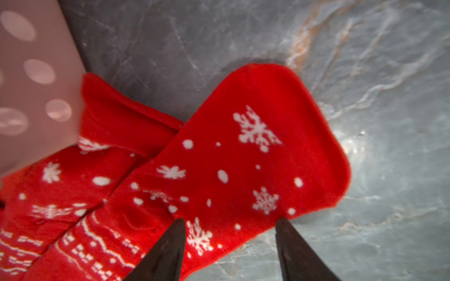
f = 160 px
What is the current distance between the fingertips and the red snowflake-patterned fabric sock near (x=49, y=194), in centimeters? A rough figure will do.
10 centimeters
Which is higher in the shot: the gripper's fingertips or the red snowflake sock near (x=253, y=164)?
the red snowflake sock near (x=253, y=164)
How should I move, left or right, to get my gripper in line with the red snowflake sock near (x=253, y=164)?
right
